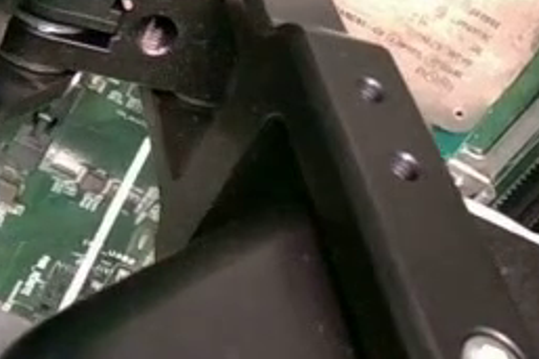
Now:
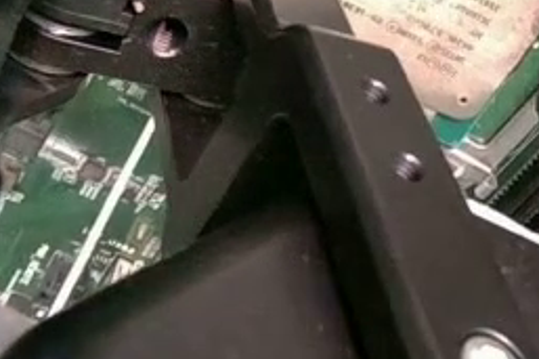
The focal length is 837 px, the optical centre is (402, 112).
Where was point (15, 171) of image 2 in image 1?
[15, 183]
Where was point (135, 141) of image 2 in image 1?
[134, 154]
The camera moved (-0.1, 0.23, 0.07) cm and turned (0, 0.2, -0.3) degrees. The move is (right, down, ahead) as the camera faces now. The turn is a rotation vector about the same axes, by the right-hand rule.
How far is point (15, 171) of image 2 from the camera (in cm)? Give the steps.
In image 1: (15, 183)
Lens distortion: small
Corrected for the turn = (15, 183) rotated by (0, -0.2, 0.3) degrees = (11, 181)
Disparity in y = 181 - 171 = 10 px
Pixels from centre = 181 - 112 = 69 px
Depth = (focal length * move down - pixels from centre * move ahead) / disparity = (837 * 0.23 - 69 * 0.07) / 10 = (192.51 - 4.83) / 10 = 187.68 / 10 = 18.8 cm
